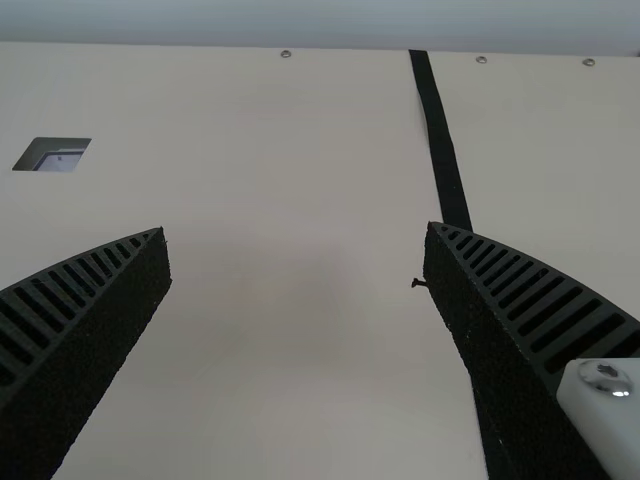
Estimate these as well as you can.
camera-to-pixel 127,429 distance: 24.8 centimetres
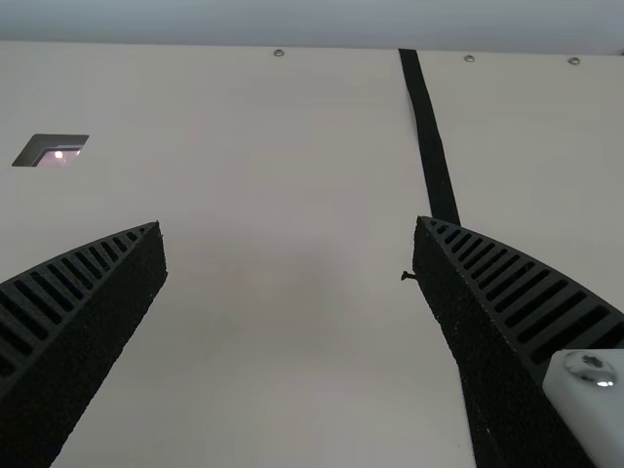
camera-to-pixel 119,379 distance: 26.3 centimetres
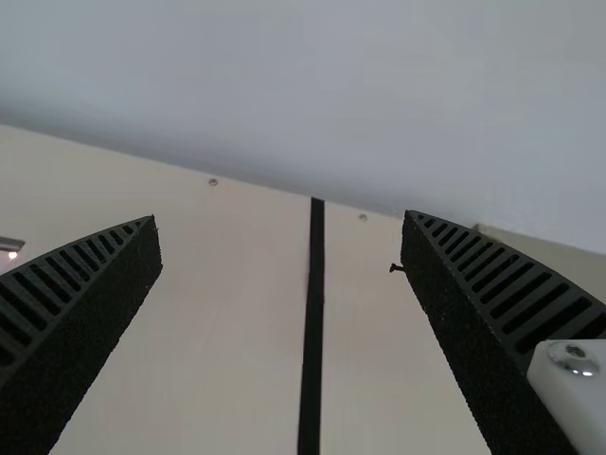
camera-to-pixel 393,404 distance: 43.9 centimetres
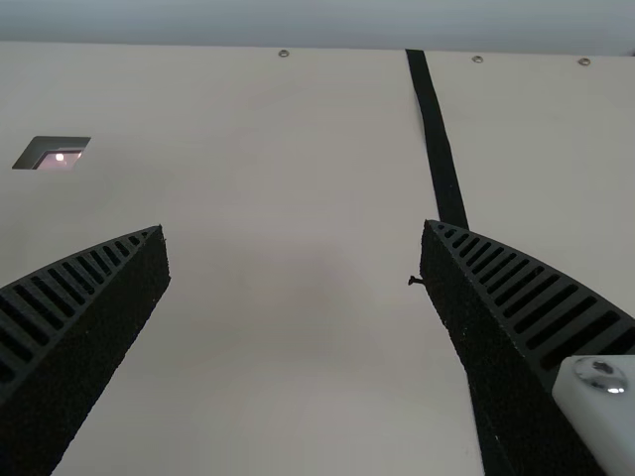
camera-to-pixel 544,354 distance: 6.8 centimetres
